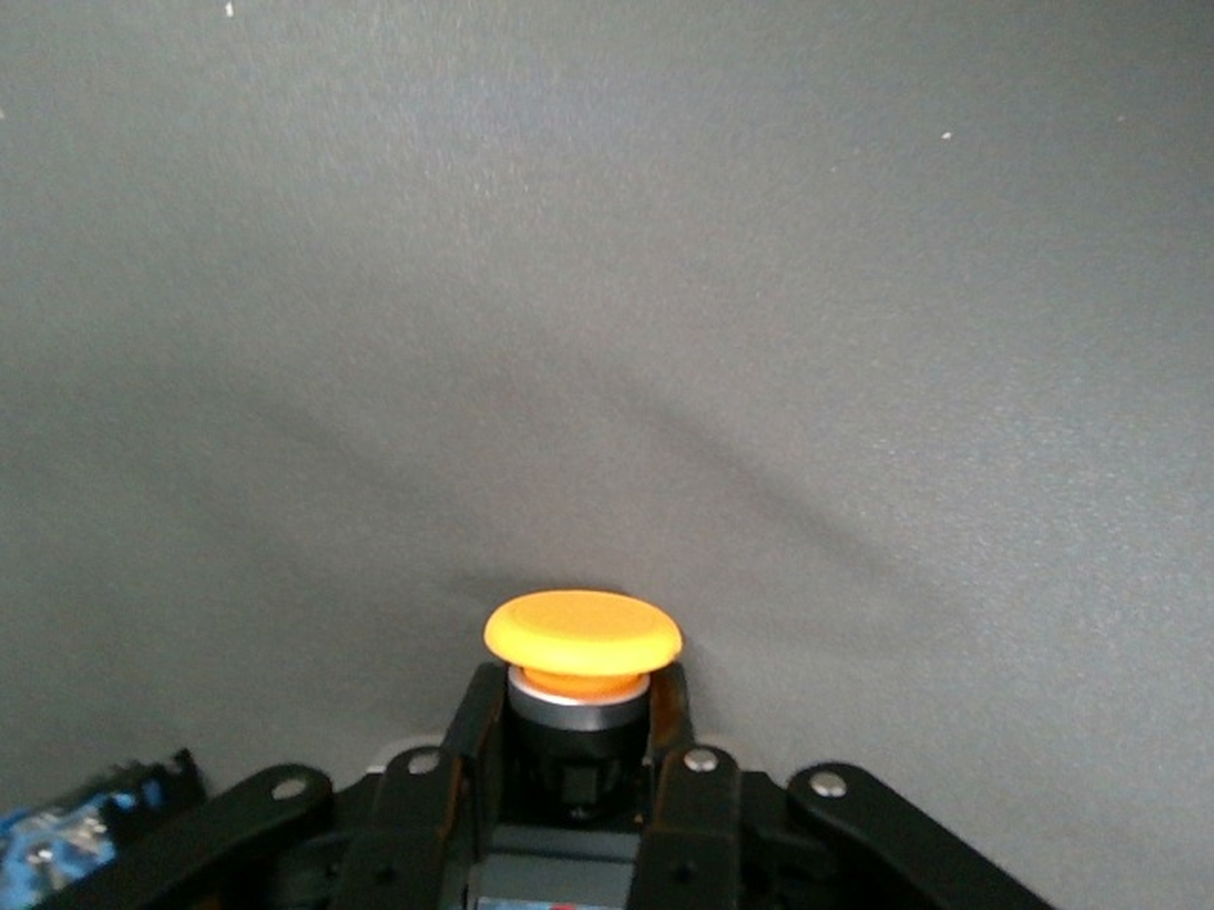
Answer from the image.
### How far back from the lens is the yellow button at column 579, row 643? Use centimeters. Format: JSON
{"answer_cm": 14.0}

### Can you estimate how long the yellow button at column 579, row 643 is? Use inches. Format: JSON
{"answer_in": 1.5}

